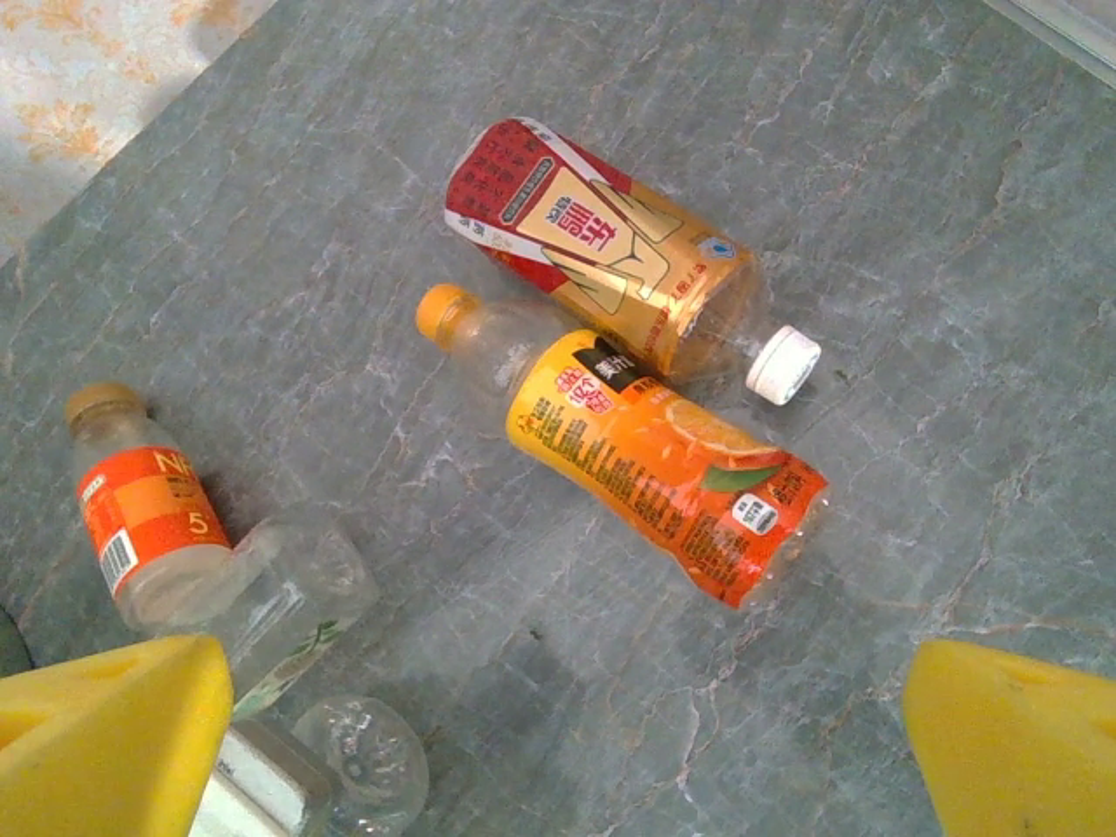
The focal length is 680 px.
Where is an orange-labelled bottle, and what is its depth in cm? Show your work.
Pixel: (654, 462)
Opposite edges: (573, 480), (641, 371)
Size in the image = sqrt((641 - 573)^2 + (480 - 371)^2) = 128 px
Real size ≈ 5.4 cm
Depth = focal length * real size / size in the image = 680 * 5.4 / 128 = 28.7 cm
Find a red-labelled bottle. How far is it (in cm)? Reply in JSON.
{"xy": [602, 244], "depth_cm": 28.6}
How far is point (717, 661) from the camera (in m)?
0.29
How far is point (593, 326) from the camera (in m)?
0.30
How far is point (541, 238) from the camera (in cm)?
29.6
